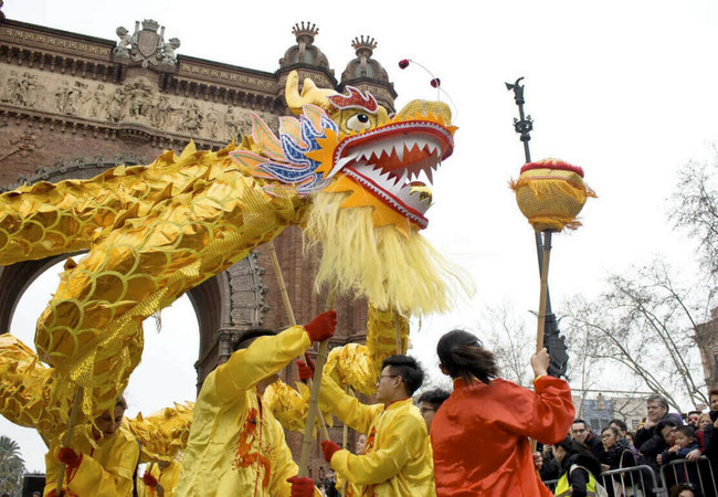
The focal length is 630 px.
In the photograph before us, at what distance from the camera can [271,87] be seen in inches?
738

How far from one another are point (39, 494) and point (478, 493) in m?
13.6

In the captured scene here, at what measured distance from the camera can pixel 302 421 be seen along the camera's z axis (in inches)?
265

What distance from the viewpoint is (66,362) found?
3.73m

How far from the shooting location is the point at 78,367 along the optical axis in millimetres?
3725

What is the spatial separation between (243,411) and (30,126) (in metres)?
15.5

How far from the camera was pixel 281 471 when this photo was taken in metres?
4.12

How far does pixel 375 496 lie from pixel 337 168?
196 centimetres

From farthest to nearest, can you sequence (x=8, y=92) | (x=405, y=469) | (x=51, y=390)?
(x=8, y=92) > (x=51, y=390) > (x=405, y=469)

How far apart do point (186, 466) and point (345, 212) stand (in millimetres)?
1727

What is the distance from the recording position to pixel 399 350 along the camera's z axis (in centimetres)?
500

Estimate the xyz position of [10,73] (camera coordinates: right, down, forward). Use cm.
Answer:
(-921, -463, 1656)

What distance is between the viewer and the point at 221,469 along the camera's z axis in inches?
137

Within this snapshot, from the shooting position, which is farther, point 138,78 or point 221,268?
point 138,78

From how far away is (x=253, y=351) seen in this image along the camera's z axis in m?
3.33

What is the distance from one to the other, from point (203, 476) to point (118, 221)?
1.75 meters

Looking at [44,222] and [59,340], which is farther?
[44,222]

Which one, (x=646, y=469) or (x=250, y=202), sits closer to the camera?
(x=250, y=202)

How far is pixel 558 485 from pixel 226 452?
3.36 m

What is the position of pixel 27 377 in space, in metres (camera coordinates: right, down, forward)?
(-2.48, 0.96, 4.69)

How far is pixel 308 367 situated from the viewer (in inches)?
173

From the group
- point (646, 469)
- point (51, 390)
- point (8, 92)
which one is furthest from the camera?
point (8, 92)

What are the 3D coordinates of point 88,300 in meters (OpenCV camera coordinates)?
(-1.57, 0.31, 3.64)
